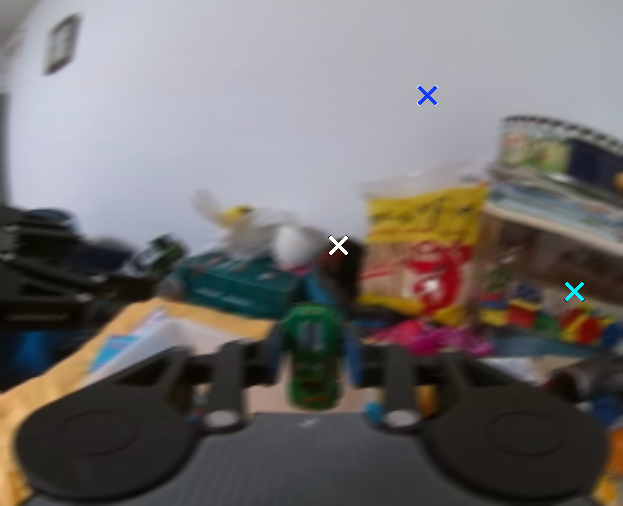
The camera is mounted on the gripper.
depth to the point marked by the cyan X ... 323 mm
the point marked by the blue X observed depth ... 503 mm
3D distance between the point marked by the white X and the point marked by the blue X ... 353 mm
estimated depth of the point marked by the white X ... 614 mm
